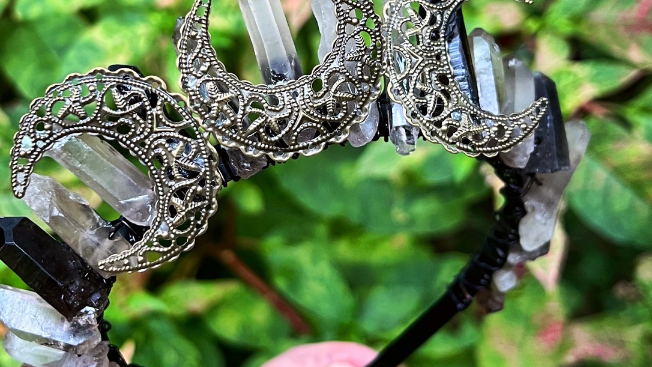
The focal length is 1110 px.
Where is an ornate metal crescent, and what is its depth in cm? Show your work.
Pixel: (143, 139)
Endpoints: (51, 86), (208, 220)
Size in the image = sqrt((208 - 51)**2 + (220 - 86)**2) = 206 px
Actual size ~ 6.6 cm
Distance from the camera = focal length * actual size / size in the image = 1110 * 6.6 / 206 = 35.6 cm
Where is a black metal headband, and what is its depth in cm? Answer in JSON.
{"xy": [251, 143], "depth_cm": 36.3}
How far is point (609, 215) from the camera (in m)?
0.504
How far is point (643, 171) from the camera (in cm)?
49.5
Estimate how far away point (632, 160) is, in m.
0.495
